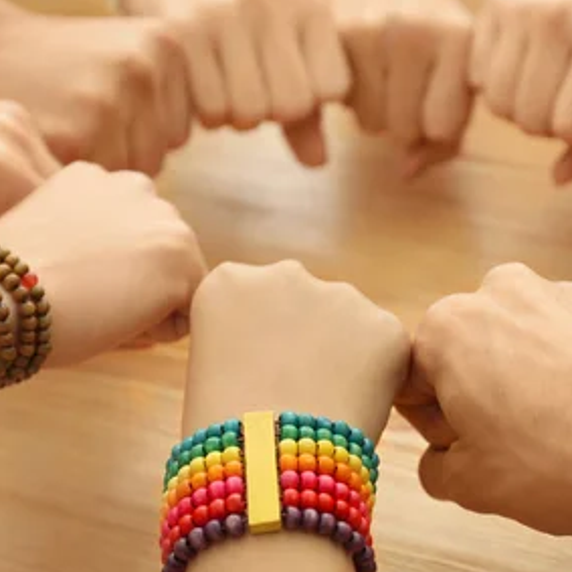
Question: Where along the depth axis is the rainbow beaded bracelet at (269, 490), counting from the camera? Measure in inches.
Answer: The camera is 23 inches from the rainbow beaded bracelet at (269, 490).

